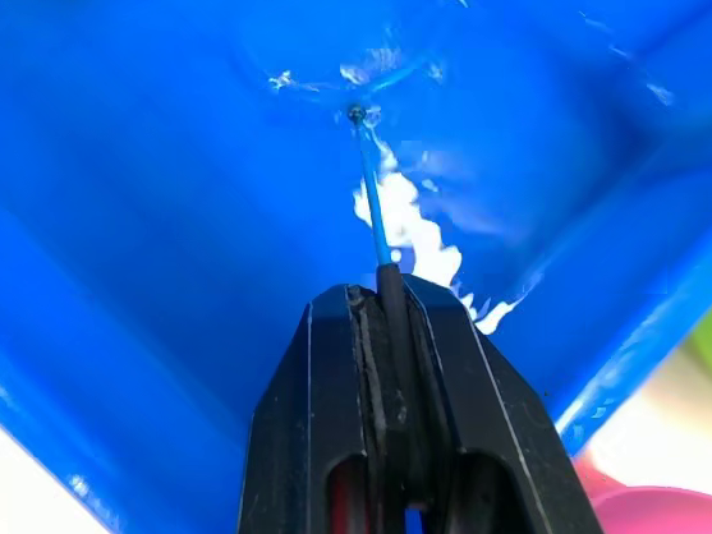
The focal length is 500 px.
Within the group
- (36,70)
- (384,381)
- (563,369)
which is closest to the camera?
(384,381)

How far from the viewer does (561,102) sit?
170mm

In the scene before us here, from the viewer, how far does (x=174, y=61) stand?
15.6 cm

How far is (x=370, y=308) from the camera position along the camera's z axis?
0.266 feet

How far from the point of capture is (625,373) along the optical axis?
98 mm

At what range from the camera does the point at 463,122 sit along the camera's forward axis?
0.539 feet

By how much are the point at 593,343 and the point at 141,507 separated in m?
0.092

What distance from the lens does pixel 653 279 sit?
108mm

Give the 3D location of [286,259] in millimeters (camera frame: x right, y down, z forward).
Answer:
(-22, -2, 153)

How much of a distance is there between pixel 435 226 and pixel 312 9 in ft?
0.263

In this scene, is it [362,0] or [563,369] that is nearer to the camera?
[563,369]

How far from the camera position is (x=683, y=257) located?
10.5 centimetres

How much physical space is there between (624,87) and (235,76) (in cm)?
12.9

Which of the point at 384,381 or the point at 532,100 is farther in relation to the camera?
the point at 532,100

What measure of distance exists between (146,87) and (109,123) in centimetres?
1.6

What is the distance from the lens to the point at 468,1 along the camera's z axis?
0.167 meters

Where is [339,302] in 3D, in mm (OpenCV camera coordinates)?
(-3, 5, 79)

